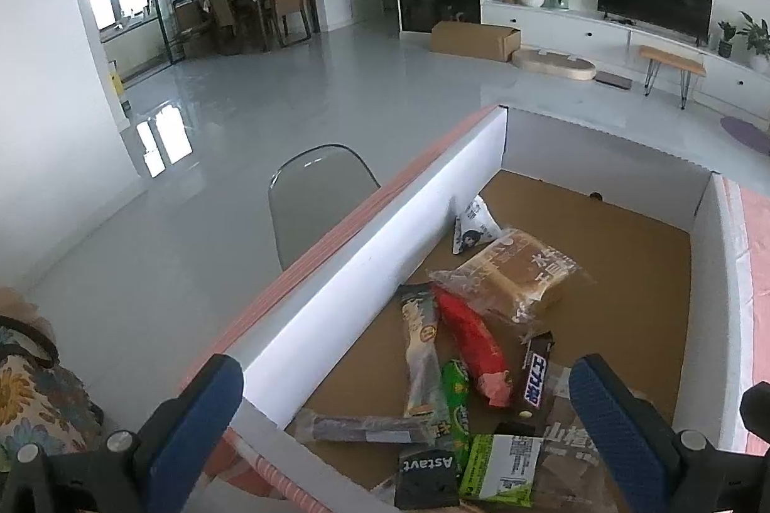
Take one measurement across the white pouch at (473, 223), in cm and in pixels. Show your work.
Actual size ~ 4.6 cm
Endpoints: (453, 236), (490, 214)
Size in the image = sqrt((490 - 453)**2 + (236 - 214)**2) = 43 px
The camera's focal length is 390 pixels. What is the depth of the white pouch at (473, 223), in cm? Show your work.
Distance = focal length * actual size / size in the image = 390 * 4.6 / 43 = 41.7 cm
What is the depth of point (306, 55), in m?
3.017
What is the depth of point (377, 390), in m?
0.292
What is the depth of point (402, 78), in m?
2.326
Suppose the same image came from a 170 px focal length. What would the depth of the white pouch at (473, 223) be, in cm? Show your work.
Distance = focal length * actual size / size in the image = 170 * 4.6 / 43 = 18.2 cm
